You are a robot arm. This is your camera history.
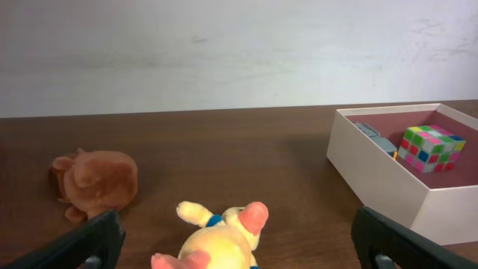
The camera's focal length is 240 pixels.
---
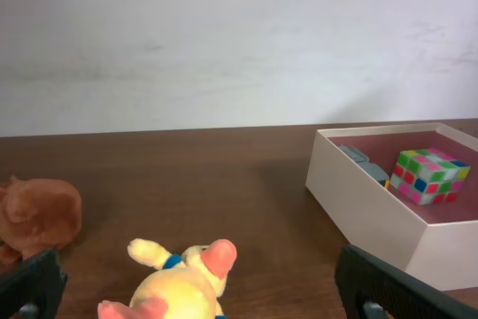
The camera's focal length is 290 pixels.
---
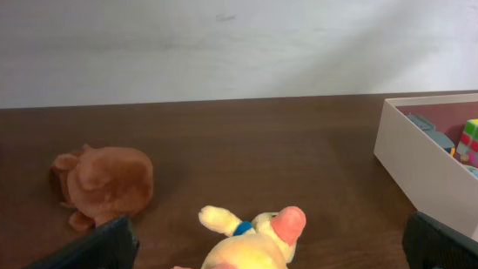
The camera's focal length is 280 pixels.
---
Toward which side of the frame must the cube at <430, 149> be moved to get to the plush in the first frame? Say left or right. left
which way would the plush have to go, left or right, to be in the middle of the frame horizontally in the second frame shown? right
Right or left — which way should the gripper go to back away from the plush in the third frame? right
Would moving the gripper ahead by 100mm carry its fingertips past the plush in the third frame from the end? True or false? False
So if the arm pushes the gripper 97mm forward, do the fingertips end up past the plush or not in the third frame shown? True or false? False
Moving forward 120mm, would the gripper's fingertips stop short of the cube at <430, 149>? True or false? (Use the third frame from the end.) True
